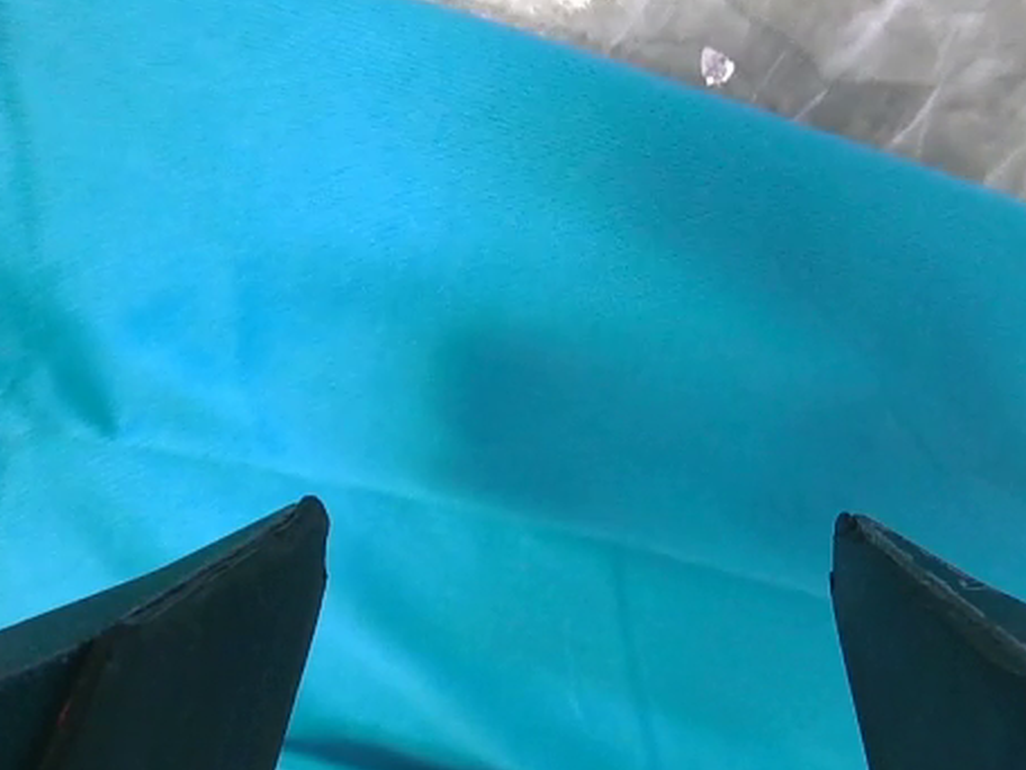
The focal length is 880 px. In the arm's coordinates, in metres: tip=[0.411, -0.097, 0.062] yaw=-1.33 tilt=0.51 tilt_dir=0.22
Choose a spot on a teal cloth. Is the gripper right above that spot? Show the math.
Teal cloth: pixel (586, 327)
Spot straight below the gripper: (584, 422)
Gap right in the image ~ 0.000 m
Gap up in the image ~ 0.023 m
Image right, in the arm's axes = (cos(yaw), sin(yaw)) = (cos(-1.33), sin(-1.33)) = (0.238, -0.971)
Image up, in the arm's axes = (-sin(yaw), cos(yaw)) = (0.971, 0.238)
Move = gap right * image right + gap up * image up = 0.000 * (0.238, -0.971) + 0.023 * (0.971, 0.238) = (0.022, 0.005) m
Target = tip + move = (0.411, -0.097) + (0.022, 0.005) = (0.433, -0.092) m
Length of the move = sqrt(0.022**2 + 0.005**2) = 0.023 m
Lined up (within 0.02 m)? 0.023 >= 0.02, so no
